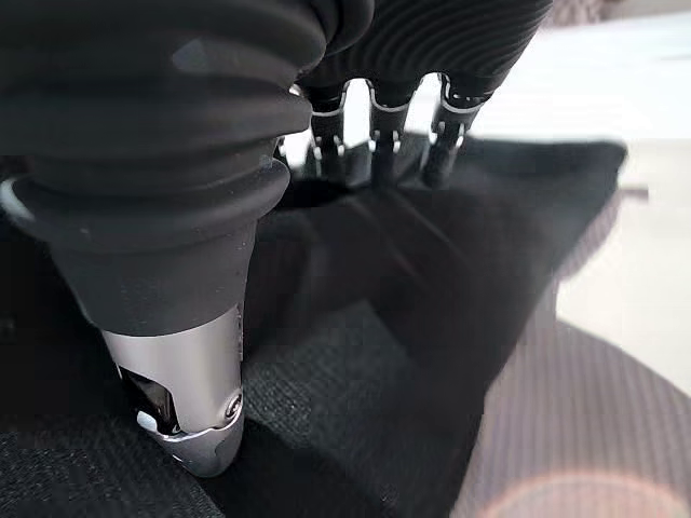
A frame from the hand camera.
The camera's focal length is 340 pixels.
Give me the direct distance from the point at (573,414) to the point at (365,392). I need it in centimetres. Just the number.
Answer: 7.1
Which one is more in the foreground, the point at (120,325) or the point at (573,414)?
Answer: point at (120,325)
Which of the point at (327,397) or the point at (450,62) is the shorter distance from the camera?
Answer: point at (450,62)
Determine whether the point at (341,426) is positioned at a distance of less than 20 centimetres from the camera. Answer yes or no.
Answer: Yes
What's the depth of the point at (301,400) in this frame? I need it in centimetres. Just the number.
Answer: 10.7
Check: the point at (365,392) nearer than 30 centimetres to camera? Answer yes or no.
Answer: Yes
